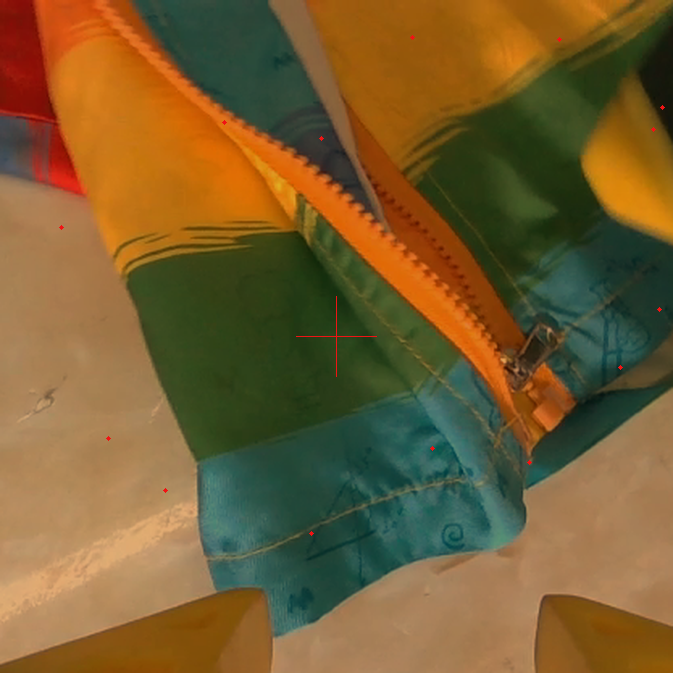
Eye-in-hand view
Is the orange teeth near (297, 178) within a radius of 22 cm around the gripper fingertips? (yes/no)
Yes.

